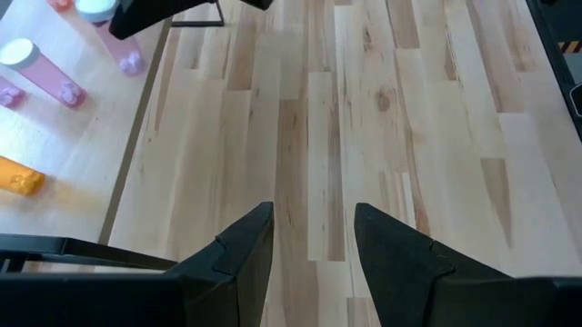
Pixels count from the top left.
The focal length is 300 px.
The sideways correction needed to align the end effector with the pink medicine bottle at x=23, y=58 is 27.6 cm left.
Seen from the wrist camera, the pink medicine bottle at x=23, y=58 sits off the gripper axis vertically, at 5.7 cm up.
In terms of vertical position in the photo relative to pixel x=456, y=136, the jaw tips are further down.
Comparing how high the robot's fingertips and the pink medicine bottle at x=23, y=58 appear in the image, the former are lower.
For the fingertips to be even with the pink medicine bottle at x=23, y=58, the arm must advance 20.8 cm.
